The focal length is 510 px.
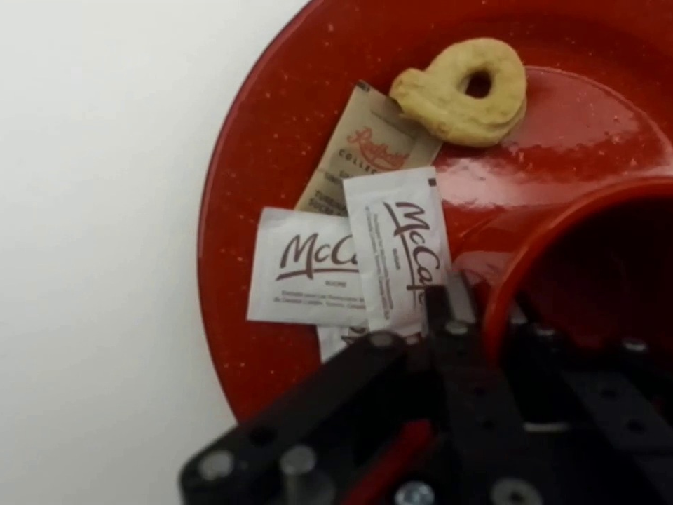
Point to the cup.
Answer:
(668,273)

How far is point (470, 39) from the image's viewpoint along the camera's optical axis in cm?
19.9

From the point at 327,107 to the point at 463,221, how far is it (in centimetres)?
7.0

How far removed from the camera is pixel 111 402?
21.0 cm

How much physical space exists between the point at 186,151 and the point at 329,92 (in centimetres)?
6.3

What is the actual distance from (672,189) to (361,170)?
106 millimetres

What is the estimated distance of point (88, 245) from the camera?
21.1cm

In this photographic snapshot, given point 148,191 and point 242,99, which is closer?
point 242,99

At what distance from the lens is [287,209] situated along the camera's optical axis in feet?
0.623

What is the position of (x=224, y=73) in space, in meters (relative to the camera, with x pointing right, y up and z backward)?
(-0.045, 0.072, -0.212)

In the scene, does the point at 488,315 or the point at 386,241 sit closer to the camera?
the point at 488,315

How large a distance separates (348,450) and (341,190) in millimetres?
110

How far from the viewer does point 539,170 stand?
0.206 metres

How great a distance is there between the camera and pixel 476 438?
8.4cm

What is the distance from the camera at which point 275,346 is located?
0.622 ft

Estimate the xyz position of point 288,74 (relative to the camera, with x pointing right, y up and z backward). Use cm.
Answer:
(-1.7, 6.5, -18.9)

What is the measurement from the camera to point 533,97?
0.205 m

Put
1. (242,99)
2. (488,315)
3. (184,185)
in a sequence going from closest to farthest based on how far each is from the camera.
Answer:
(488,315) → (242,99) → (184,185)

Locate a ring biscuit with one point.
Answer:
(468, 95)
